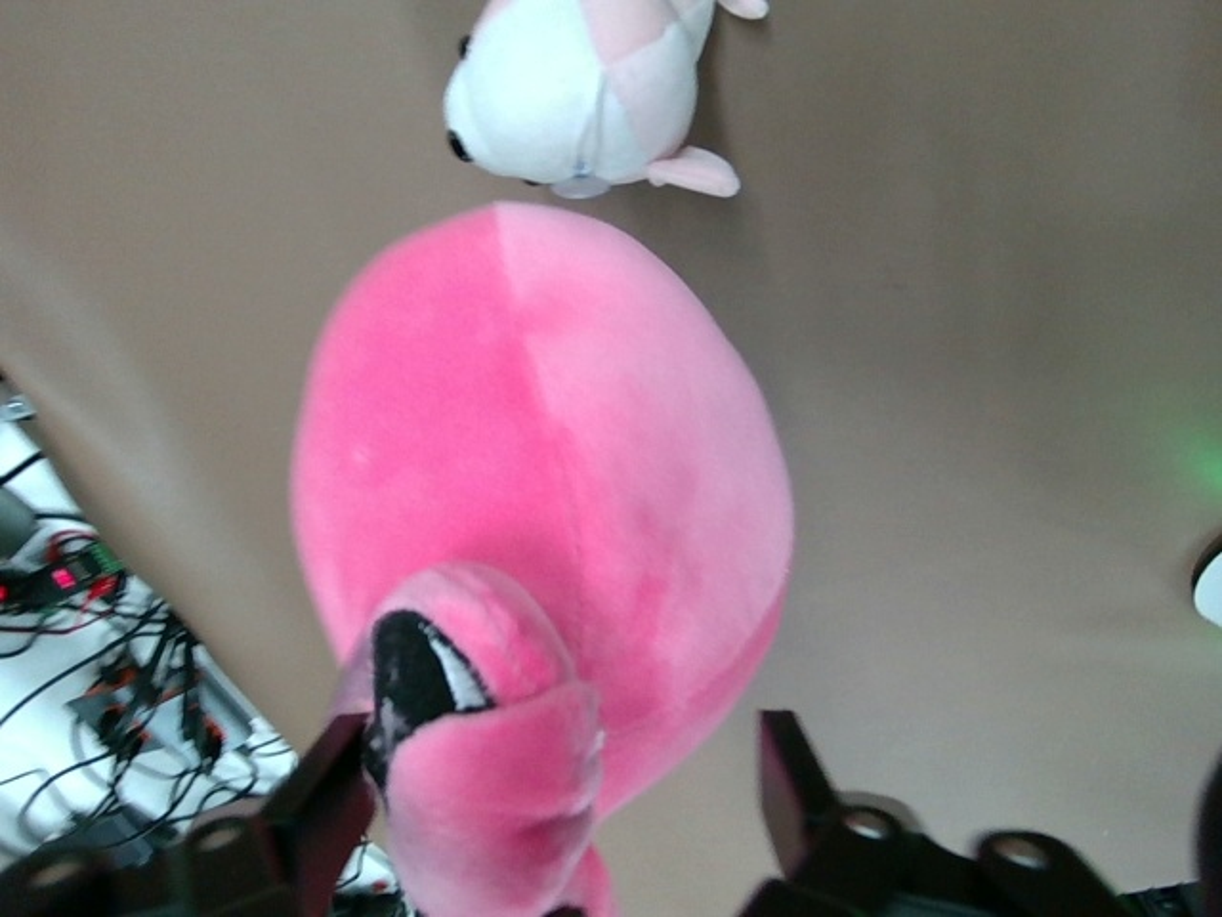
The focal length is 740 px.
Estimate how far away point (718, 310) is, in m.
0.523
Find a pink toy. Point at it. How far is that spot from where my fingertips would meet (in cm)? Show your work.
Where the fingertips would meet: pixel (566, 730), depth: about 16.4 cm
Pink toy: pixel (545, 516), depth: about 15.3 cm
Forward = object depth - fingertip depth = 15.3 - 16.4 = -1.1 cm
Right of the fingertips: about -0.4 cm
Down from the fingertips: about -4.8 cm
Distance = sqrt(forward^2 + right^2 + down^2) = sqrt((-1.1)^2 + (-0.4)^2 + (-4.8)^2) = 4.9 cm
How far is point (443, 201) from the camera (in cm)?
48.2
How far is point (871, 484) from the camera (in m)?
0.608
